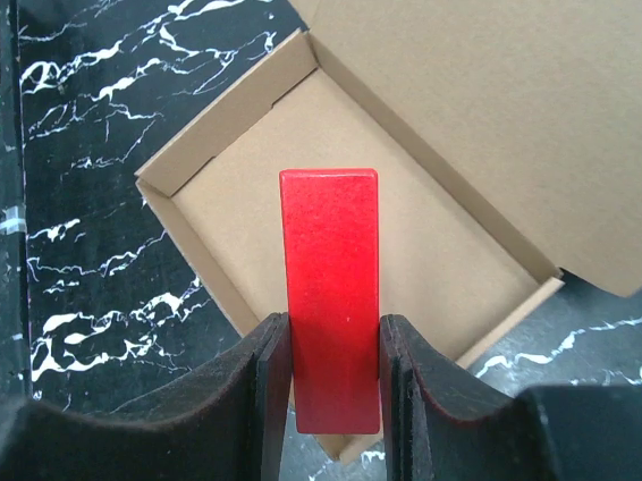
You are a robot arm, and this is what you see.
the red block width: 27 millimetres
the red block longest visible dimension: 84 millimetres
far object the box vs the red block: the box
